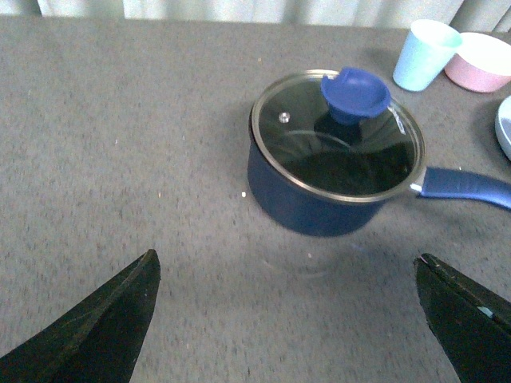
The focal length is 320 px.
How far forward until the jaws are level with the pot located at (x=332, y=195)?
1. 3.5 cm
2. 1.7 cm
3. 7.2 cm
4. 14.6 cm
4
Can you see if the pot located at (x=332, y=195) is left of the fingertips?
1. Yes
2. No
2
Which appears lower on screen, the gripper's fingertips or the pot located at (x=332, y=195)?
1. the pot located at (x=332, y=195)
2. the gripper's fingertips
2
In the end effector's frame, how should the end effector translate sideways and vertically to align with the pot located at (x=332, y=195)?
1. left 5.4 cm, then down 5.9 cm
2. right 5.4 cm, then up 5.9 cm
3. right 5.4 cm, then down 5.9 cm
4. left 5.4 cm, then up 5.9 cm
3
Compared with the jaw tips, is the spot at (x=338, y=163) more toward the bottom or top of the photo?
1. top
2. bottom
1
